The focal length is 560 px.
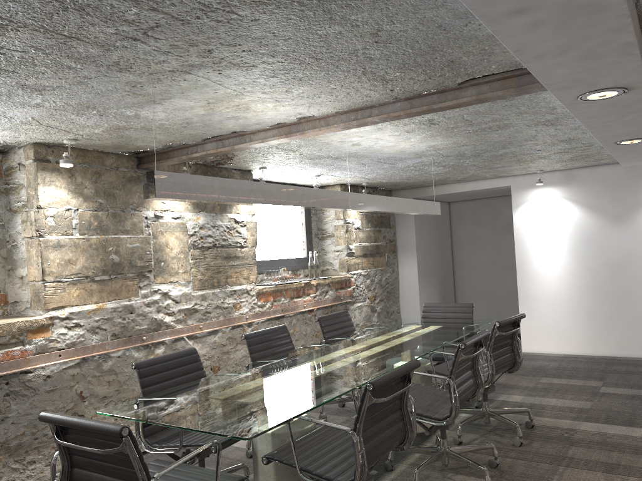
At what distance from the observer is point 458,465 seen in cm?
343

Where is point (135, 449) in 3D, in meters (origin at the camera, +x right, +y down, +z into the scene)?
(-0.62, 0.70, 1.85)

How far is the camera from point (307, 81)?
254cm

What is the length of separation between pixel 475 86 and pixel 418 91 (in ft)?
0.91

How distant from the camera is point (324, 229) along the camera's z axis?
6659 mm

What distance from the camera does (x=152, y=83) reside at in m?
2.44

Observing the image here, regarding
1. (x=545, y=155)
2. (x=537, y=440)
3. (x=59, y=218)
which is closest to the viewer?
(x=59, y=218)

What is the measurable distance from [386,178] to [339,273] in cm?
123

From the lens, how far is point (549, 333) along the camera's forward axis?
21.6ft

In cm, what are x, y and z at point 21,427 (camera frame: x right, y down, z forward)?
(-175, 109, 325)

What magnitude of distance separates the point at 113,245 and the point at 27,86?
163cm

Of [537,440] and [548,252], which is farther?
[548,252]

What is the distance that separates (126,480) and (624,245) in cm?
585

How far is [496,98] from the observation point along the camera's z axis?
2.71 metres

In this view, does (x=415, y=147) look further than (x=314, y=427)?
Yes

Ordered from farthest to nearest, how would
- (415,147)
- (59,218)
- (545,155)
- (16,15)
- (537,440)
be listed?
(545,155) > (415,147) > (537,440) > (59,218) > (16,15)

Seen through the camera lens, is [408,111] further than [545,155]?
No

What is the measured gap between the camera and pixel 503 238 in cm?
819

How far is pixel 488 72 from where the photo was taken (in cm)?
258

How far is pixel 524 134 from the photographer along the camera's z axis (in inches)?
164

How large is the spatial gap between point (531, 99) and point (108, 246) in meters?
2.85

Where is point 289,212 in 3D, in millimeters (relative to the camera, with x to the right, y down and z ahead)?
(-356, -314, 6259)

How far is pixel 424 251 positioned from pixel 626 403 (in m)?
3.57
